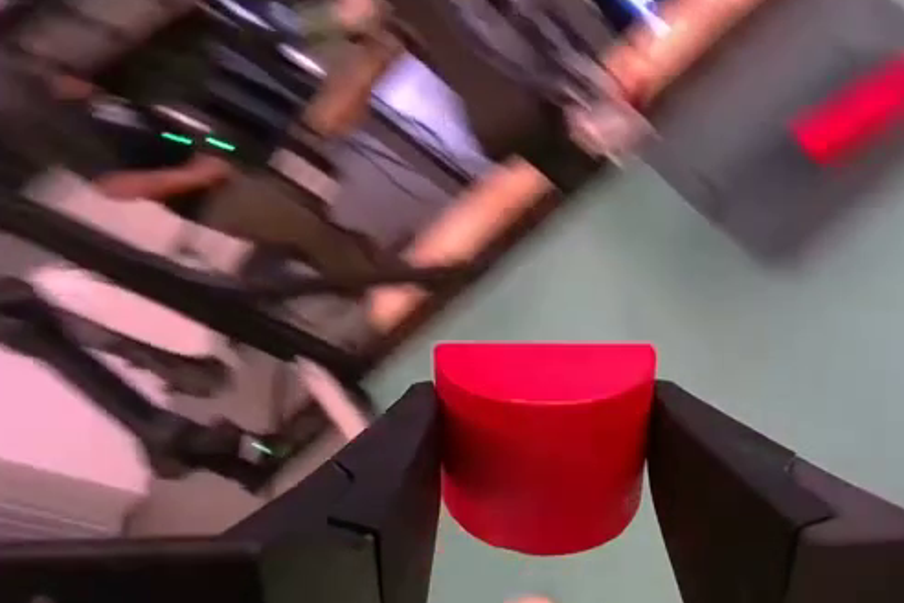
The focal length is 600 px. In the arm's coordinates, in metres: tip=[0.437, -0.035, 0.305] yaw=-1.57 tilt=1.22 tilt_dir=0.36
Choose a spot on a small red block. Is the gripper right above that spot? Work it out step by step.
Small red block: at (544, 447)
Spot straight below the gripper: (558, 416)
Gap right in the image ≈ 0.010 m, after correcting for the viewing angle (in raw pixels, the point is left of the landing spot)
Gap up in the image ≈ -0.016 m
Image right, in the arm's axes = (cos(yaw), sin(yaw)) = (cos(-1.57), sin(-1.57)) = (0.001, -1.000)
Image up, in the arm's axes = (-sin(yaw), cos(yaw)) = (1.000, 0.001)
Move = gap right × image right + gap up × image up = 0.010 × (0.001, -1.000) + (-0.016) × (1.000, 0.001) = (-0.016, -0.010) m
Target = tip + move = (0.437, -0.035) + (-0.016, -0.010) = (0.421, -0.045) m
Length of the move = √((-0.016)² + (-0.010)²) = 0.019 m
Lined up (within 0.02 m)? 0.019 < 0.02, so yes
